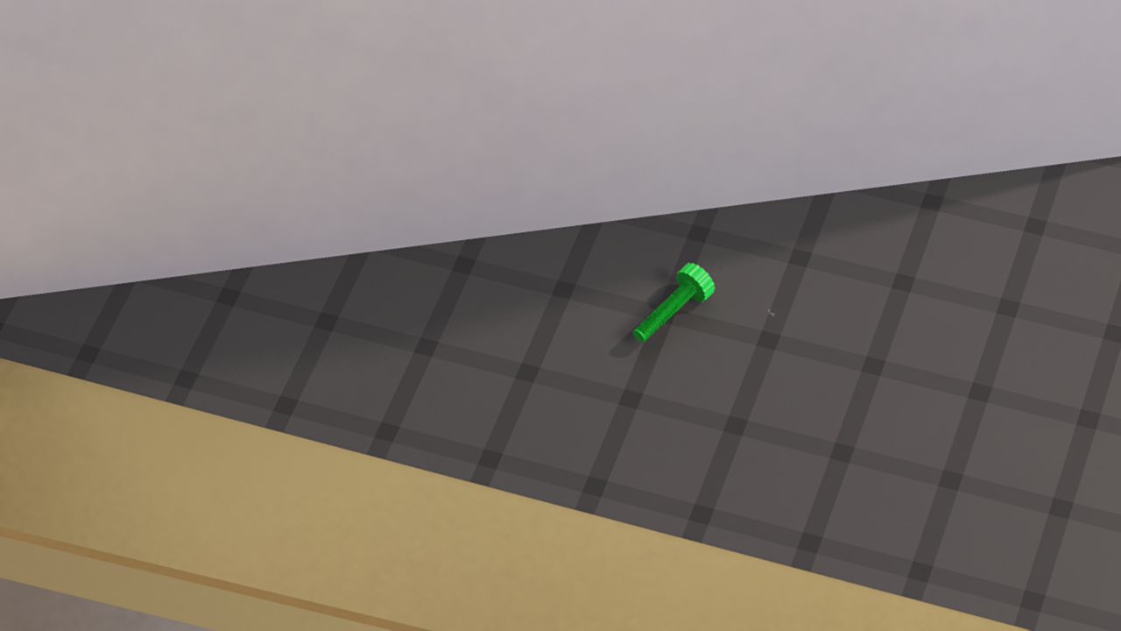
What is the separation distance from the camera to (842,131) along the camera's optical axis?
991 millimetres

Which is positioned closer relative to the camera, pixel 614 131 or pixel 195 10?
pixel 195 10

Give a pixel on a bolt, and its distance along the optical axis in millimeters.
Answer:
[687,289], 985 millimeters

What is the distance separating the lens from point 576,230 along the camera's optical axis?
101.1 centimetres

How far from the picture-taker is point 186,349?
0.99 m

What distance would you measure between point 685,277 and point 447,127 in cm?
8.8

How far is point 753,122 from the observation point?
982 mm

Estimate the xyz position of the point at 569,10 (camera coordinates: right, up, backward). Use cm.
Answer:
(0.3, 8.9, -93.2)

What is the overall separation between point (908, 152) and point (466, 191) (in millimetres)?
140

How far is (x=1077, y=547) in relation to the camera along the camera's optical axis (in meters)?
0.93

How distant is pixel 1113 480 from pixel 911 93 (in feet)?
0.44

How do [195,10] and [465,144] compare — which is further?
[465,144]

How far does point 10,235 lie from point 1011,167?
316 millimetres

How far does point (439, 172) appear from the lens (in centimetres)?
98.4

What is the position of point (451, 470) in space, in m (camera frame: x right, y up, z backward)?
(-0.033, -0.046, -0.959)

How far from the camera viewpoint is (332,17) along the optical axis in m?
0.92

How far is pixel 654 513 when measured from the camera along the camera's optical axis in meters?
0.94
